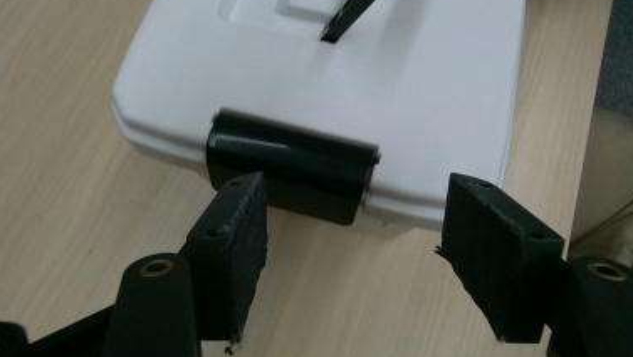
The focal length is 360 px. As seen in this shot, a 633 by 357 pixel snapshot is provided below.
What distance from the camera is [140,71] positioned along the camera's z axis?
0.159 m

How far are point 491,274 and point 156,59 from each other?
0.508 feet

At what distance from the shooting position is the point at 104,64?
0.335m

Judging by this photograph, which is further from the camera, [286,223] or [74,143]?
[74,143]

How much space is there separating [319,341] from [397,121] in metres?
0.183

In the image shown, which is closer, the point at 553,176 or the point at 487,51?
the point at 487,51

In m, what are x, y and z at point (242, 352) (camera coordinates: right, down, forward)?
(-0.053, 0.125, 0.261)

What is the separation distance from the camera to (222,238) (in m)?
0.071

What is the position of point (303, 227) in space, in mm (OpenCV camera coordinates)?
(-10, 38, 287)

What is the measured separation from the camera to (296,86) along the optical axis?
157 mm

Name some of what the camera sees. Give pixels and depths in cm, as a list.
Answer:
- black clip [292,166]: 14.6 cm

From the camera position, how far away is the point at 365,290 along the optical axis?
272 mm

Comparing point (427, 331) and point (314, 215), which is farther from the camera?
point (427, 331)

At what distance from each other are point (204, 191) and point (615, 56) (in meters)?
1.303

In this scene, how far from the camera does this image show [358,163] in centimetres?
14.4

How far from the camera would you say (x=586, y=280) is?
6.3 centimetres

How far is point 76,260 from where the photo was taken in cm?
28.1

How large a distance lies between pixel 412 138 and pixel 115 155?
262mm
